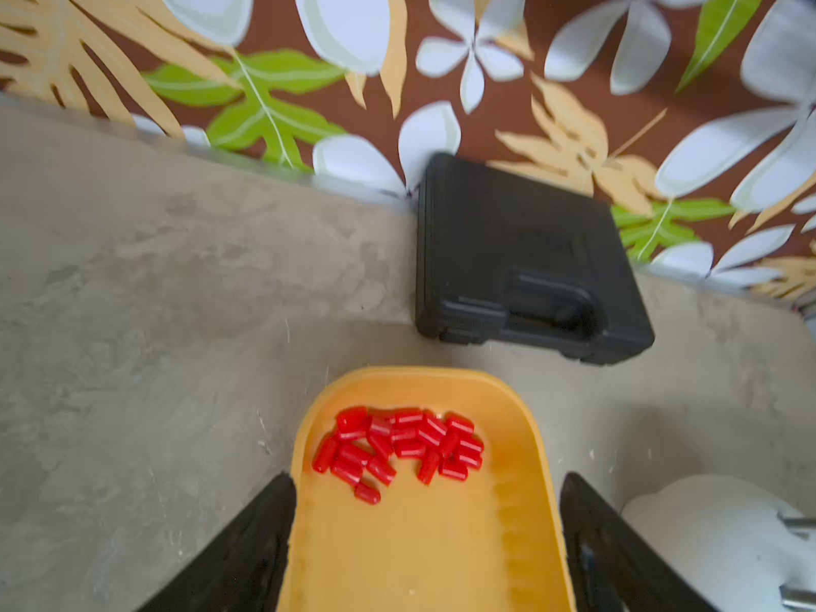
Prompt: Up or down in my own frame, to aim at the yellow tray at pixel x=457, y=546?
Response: Down

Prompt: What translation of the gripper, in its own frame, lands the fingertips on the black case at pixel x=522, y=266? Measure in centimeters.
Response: Right: 8.3 centimeters; down: 2.9 centimeters; forward: 23.3 centimeters

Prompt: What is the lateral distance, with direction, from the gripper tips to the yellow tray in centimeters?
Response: Right: 1.9 centimeters

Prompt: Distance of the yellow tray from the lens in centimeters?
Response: 25.0 centimeters

